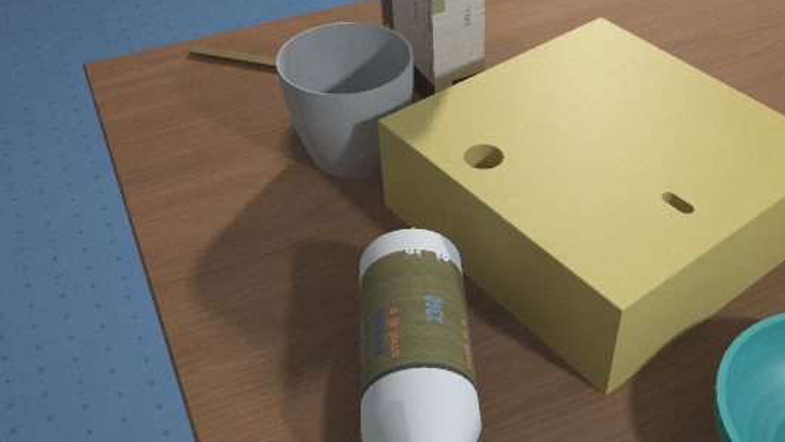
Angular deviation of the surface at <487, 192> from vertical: 89 degrees
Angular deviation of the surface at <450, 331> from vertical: 52 degrees
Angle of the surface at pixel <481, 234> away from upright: 0 degrees
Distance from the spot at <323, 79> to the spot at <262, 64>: 96 mm
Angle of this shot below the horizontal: 42 degrees
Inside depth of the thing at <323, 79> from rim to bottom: 69 mm
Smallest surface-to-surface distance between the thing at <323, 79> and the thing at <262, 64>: 69 mm
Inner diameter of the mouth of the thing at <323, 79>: 78 mm
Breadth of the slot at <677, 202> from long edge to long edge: 8 mm
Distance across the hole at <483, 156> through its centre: 21 mm
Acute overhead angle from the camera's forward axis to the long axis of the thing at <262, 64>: 67 degrees
